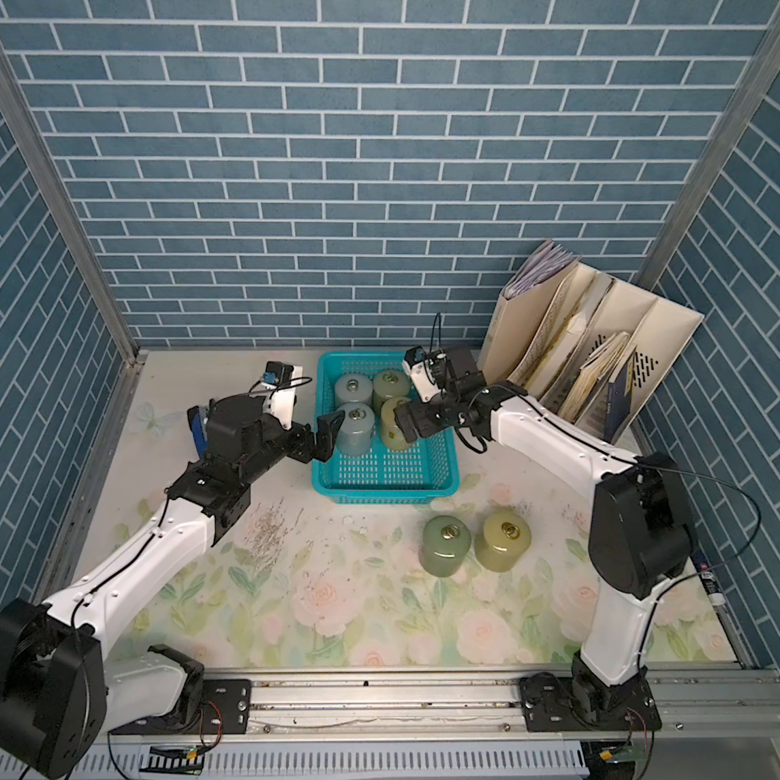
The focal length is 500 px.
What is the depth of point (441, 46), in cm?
77.6
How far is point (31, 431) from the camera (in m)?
0.890
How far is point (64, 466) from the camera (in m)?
1.005
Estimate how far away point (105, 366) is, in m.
1.177
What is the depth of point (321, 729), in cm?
74.3
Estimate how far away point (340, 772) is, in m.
0.708
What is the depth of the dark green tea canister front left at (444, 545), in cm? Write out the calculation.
Physical size ≈ 8.3 cm
Opposite edges: (421, 534), (466, 556)
Size in pixels = sqrt((466 - 421)^2 + (556 - 534)^2) = 50 px
Depth = focal length * physical size / size in pixels = 500 * 8.3 / 50 = 83.0 cm
